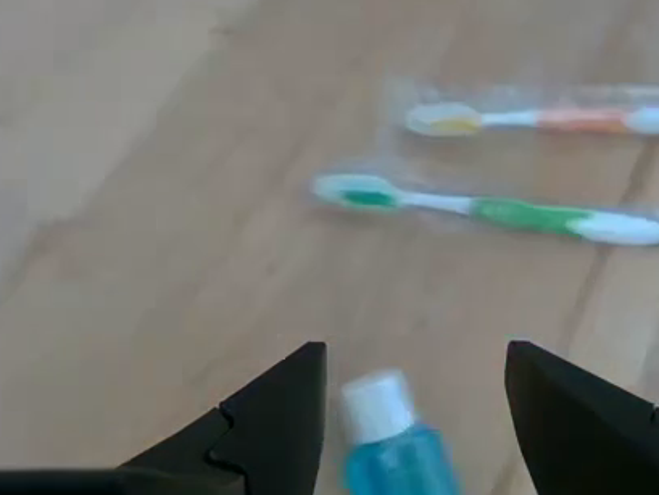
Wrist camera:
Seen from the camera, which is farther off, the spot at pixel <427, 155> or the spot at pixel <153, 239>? The spot at pixel <427, 155>.
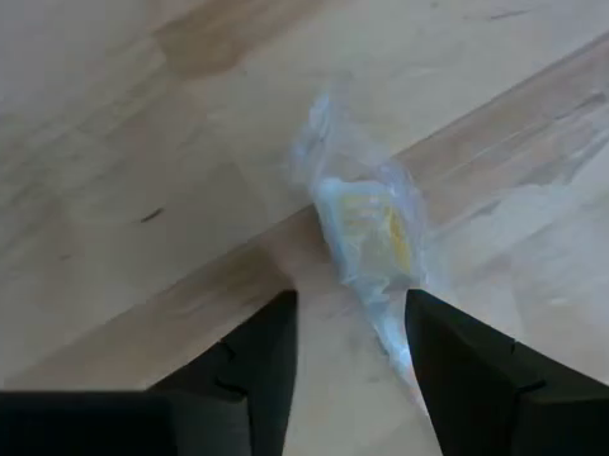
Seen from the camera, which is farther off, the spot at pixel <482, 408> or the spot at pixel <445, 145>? The spot at pixel <445, 145>.
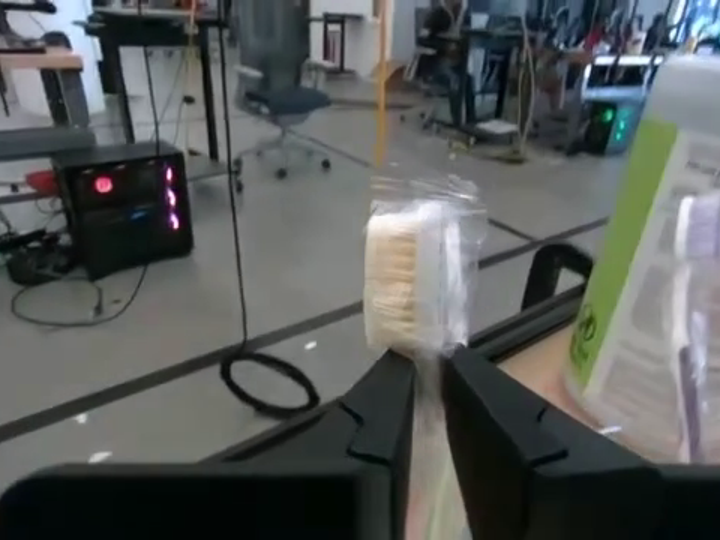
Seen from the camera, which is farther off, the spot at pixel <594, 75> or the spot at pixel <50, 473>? The spot at pixel <594, 75>.
